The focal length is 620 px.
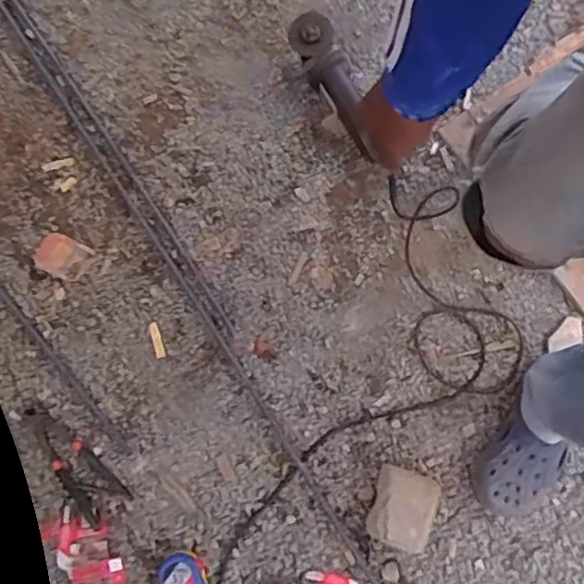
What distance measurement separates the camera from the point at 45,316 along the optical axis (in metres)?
1.020

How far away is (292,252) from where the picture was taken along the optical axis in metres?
1.052

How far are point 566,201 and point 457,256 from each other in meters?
0.533

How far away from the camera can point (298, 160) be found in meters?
1.092

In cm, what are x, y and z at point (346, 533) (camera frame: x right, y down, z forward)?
(8.6, 37.7, 96.8)

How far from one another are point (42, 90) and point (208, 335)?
0.527 metres

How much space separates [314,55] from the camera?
1056mm

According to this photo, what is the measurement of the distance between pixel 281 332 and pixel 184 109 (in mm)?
434

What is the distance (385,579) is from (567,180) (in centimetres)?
69.0

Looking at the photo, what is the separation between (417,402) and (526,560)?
28.8cm

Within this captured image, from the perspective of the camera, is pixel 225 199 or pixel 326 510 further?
pixel 225 199

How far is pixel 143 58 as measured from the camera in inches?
43.99

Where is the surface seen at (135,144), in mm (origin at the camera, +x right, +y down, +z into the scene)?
(-274, -258, 1084)

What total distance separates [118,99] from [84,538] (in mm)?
734

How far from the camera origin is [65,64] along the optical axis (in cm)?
110.0

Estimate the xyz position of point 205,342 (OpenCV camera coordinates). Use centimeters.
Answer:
(-14.3, 8.3, 102.4)

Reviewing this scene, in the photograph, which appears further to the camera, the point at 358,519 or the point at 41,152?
the point at 41,152

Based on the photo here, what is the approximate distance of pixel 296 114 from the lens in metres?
1.106

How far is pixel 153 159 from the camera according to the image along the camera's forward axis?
42.46 inches

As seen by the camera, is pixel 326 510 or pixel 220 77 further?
pixel 220 77

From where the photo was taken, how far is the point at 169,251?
1050mm
